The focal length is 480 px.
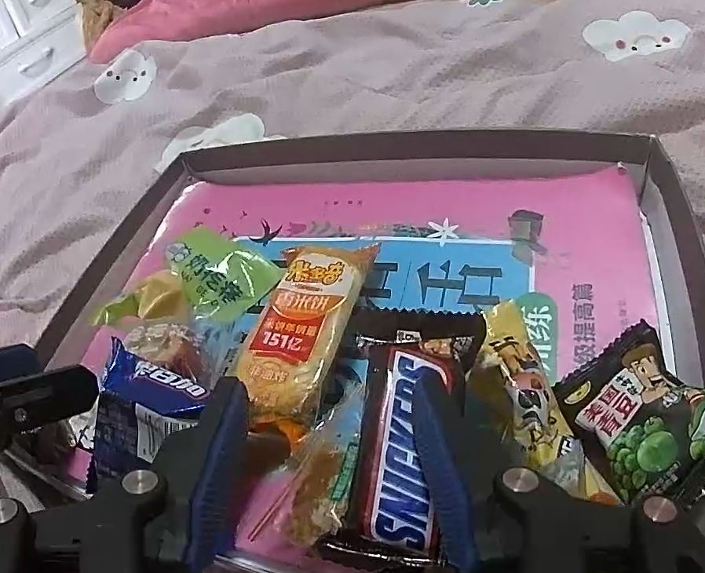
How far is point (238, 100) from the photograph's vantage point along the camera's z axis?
1.251 ft

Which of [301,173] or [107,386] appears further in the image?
[301,173]

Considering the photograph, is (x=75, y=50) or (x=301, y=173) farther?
(x=75, y=50)

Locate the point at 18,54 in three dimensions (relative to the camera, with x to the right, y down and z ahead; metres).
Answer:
(-1.048, -0.720, 1.116)

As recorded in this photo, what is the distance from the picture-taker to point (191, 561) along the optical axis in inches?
2.50

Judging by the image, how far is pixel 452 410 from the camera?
0.103 metres

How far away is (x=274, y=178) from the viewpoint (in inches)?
11.90

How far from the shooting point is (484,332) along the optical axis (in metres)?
0.152

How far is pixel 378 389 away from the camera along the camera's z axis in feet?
0.449

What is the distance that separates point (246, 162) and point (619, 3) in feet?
1.190

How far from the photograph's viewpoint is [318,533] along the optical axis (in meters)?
0.135

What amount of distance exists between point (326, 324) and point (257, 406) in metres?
0.042

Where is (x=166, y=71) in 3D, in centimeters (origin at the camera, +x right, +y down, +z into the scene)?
(-21.6, -25.0, 49.4)

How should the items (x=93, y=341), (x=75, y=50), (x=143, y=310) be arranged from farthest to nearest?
(x=75, y=50), (x=93, y=341), (x=143, y=310)

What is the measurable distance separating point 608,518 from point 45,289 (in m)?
0.356

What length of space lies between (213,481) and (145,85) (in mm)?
559

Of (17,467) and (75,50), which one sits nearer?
(17,467)

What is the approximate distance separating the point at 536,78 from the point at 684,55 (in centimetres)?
13.2

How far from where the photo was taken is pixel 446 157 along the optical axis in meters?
0.262

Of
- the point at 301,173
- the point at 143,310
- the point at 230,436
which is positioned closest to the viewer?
the point at 230,436

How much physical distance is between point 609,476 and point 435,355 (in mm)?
68

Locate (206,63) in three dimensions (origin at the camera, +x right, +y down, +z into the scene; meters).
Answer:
(-0.150, -0.229, 0.445)

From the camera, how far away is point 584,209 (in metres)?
0.222
